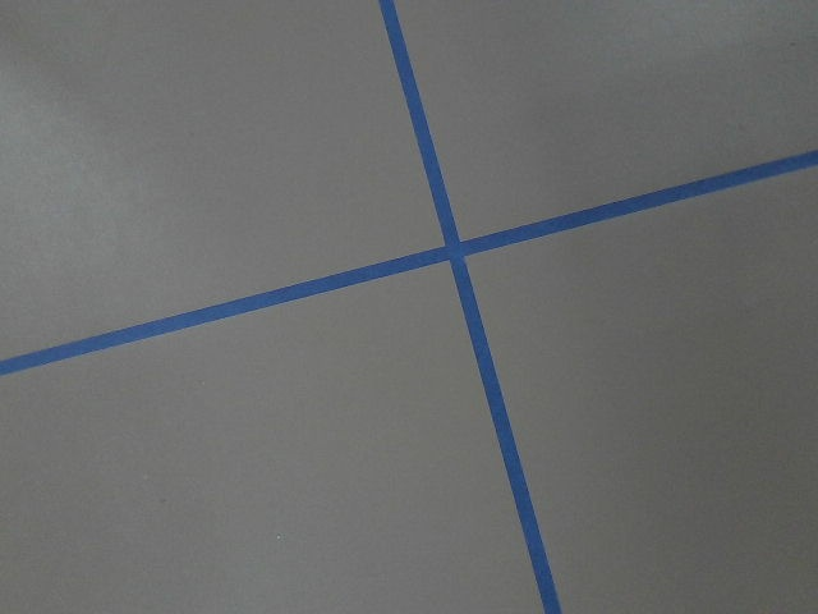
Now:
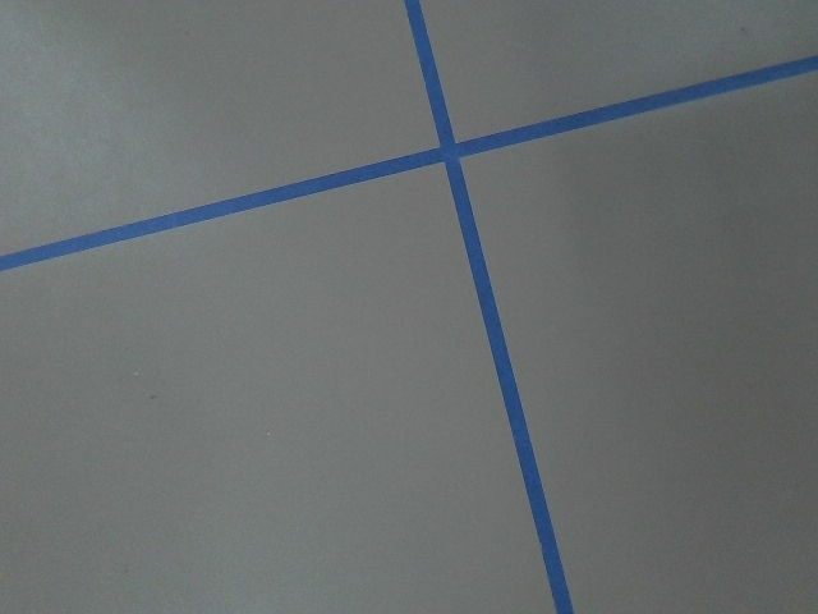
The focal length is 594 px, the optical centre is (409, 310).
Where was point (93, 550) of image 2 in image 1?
out of view
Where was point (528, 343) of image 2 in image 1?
[538, 442]
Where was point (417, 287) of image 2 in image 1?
[425, 386]
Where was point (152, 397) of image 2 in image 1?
[161, 501]
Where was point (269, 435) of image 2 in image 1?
[279, 539]
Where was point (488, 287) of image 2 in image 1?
[497, 385]
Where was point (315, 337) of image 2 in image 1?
[324, 438]
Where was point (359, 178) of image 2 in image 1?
[366, 277]
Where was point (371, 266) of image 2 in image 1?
[379, 366]
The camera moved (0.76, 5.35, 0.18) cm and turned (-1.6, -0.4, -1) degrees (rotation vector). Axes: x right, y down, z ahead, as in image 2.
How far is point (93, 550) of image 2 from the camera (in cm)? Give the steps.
Same point in image 1: out of view, so can't triangulate
Estimated depth ≈ 38.1 cm
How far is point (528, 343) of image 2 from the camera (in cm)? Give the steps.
Same point in image 1: (538, 442)
Lens distortion: small
Corrected for the turn = (538, 442) rotated by (1.6, 0.4, 1) degrees = (539, 427)
Parallax in y = 427 − 343 = 84 px
Pixels from centre = 427 − 310 = 117 px
Depth = (focal length × move down − pixels from centre × move ahead) / parallax = (594 × 5.35 − 117 × 0.18) / 84 = (3177.9 − 21.06) / 84 = 3156.84 / 84 = 37.6 cm
